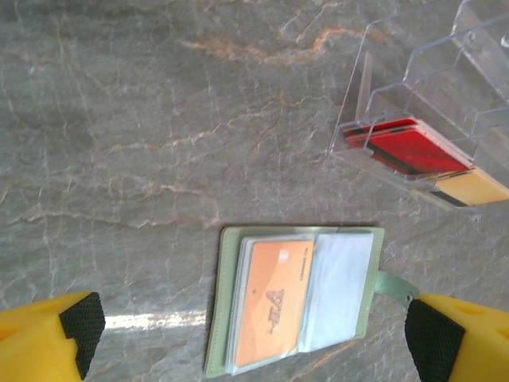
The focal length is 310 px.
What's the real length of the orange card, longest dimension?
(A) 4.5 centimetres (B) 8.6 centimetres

B

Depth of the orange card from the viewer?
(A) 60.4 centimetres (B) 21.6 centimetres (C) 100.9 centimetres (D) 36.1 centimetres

B

